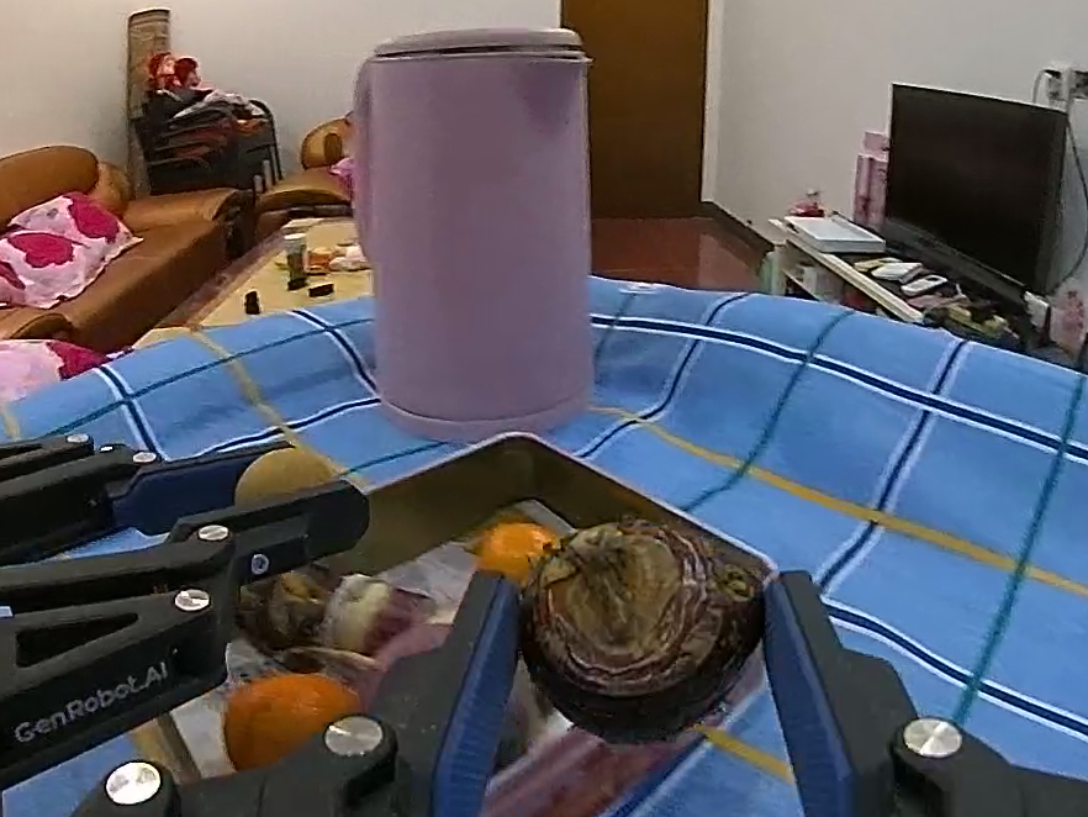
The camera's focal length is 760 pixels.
Looking through the camera, the pink kettle at pixel [465, 124] is about 364 mm away.
Looking at the rough dark purple-brown fruit at pixel [643, 625] and the television at pixel [972, 168], what sits nearer the lens is the rough dark purple-brown fruit.
Measured across, the rough dark purple-brown fruit at pixel [643, 625] comes to 37 mm.
